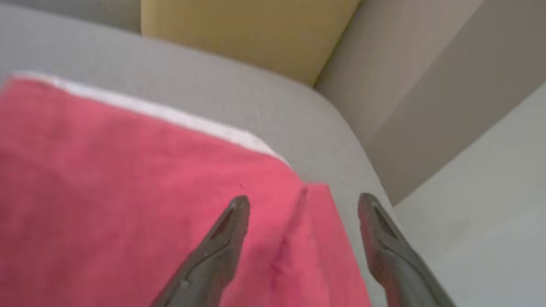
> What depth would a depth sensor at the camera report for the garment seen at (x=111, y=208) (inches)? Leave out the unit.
6.9
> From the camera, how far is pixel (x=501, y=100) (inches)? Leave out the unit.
15.4
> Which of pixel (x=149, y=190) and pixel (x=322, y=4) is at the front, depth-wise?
pixel (x=149, y=190)
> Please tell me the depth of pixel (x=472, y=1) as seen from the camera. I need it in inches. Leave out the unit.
12.1
